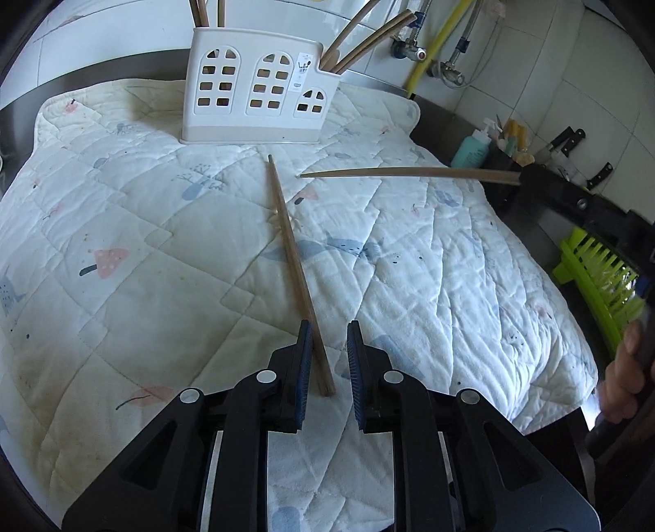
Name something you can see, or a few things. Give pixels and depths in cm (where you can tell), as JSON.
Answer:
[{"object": "green dish rack", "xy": [594, 287]}, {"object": "held chopstick", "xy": [409, 172]}, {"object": "white utensil holder", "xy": [254, 82], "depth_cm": 21.8}, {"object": "quilted cloth", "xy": [164, 246], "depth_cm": 14.1}]

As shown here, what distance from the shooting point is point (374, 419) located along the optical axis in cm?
6.4

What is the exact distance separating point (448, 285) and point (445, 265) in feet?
0.08

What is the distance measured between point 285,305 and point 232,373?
0.05 meters

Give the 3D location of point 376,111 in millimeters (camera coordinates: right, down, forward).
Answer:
(98, -322, 456)

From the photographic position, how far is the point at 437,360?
14.8 cm

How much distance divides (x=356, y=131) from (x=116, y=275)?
45.3 cm

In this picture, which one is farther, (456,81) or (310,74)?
(456,81)

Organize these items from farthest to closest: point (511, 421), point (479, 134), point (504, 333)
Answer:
1. point (479, 134)
2. point (504, 333)
3. point (511, 421)

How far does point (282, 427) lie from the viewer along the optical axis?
6.4cm

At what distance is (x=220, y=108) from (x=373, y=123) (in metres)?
0.35

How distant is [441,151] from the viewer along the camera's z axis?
0.61m

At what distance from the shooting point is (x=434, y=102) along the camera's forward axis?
518mm

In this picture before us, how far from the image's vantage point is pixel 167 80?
0.824 ft

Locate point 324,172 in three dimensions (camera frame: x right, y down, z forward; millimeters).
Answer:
(-6, -100, 260)

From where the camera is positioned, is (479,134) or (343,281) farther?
(479,134)

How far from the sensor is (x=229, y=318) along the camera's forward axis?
12.7 cm

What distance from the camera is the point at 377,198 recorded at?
26.4 centimetres
